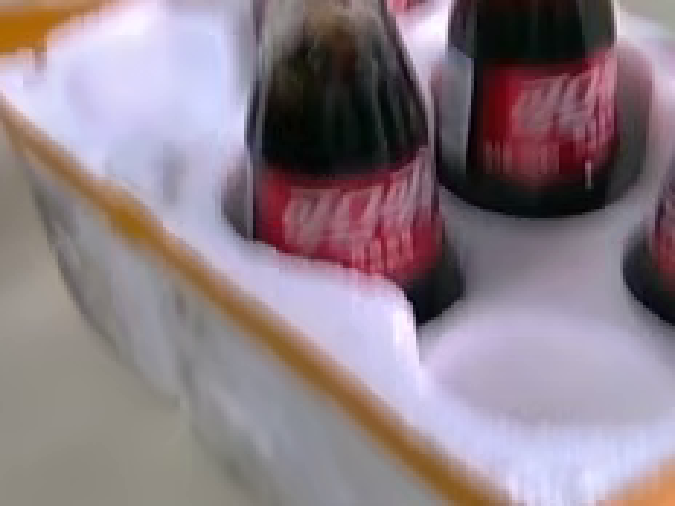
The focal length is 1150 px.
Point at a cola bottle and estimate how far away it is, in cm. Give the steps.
Location: (341, 178)
Edges: (247, 113), (415, 77)
Size in the image = √((415 - 247)² + (113 - 77)²) = 172 px
True size ≈ 4.2 cm
Distance from the camera = focal length × true size / size in the image = 1150 × 4.2 / 172 = 28.1 cm
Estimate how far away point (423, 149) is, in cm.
28.8
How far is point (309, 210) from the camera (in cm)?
28.5
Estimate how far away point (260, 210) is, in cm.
29.5
